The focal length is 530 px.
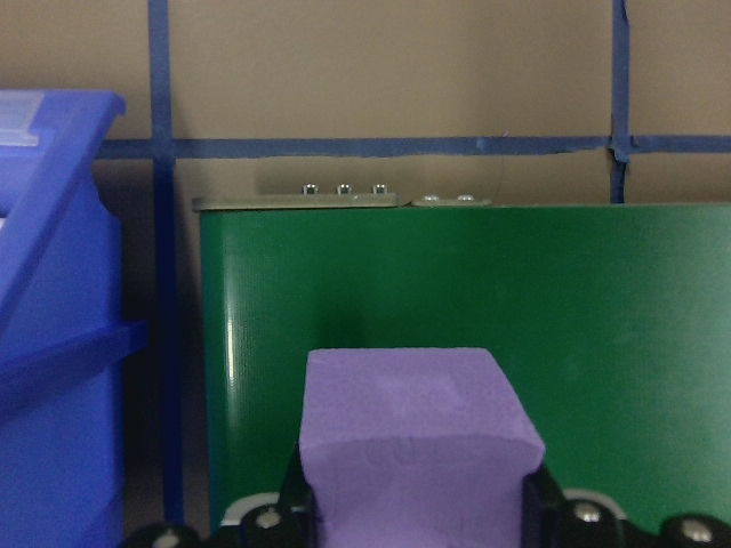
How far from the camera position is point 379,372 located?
161 mm

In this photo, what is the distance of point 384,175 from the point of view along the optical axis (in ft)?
0.88

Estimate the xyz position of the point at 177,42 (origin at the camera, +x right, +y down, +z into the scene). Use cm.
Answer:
(-9.4, -11.4, 25.8)

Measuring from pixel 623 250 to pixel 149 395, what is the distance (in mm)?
241

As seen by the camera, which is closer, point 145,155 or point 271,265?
point 271,265

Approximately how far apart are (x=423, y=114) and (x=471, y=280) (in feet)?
0.32

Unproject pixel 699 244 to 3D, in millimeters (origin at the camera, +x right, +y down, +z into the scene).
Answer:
(141, -13, 225)

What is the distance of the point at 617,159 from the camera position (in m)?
0.28

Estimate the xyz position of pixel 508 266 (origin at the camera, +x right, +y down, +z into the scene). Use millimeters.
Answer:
(58, -3, 221)

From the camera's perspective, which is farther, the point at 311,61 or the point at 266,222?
the point at 311,61

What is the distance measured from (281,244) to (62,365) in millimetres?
95

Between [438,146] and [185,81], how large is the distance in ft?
0.42

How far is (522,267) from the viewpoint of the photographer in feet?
0.73

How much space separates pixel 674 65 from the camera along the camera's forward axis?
0.28 m

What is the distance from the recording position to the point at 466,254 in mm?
220

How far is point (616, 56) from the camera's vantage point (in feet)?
0.90

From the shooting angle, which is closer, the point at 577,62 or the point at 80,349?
the point at 80,349

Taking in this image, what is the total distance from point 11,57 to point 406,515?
0.901ft

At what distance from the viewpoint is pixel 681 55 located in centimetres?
27.7

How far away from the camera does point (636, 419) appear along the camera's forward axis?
0.752ft

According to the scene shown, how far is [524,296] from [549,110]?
0.11 metres
